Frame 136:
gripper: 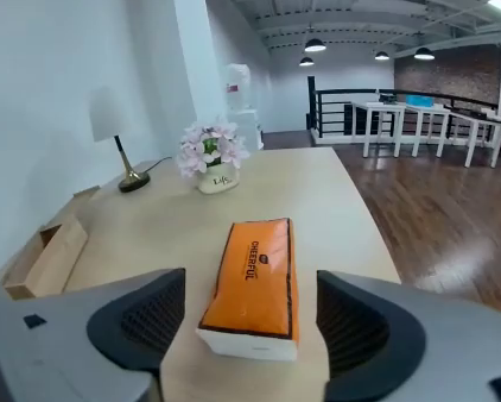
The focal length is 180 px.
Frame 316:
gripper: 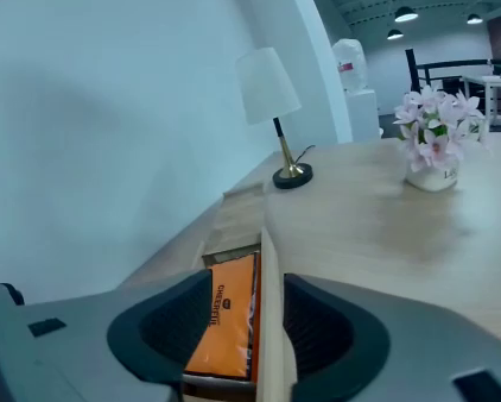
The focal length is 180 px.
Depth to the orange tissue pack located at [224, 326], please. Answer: 167 mm.
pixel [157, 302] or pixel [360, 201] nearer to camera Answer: Pixel [157, 302].
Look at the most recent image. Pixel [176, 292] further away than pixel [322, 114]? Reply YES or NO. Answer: NO.
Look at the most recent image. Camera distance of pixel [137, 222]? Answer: 440 mm.
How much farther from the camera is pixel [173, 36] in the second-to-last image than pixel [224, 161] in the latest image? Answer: 109 mm.
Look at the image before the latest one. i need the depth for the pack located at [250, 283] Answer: 167 mm.
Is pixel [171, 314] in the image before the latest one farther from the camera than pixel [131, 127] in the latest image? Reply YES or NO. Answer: NO.
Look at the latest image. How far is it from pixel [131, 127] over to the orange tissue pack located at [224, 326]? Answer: 495 mm.
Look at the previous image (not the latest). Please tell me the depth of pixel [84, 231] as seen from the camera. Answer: 373 mm.
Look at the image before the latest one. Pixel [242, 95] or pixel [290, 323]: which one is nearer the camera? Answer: Pixel [290, 323].
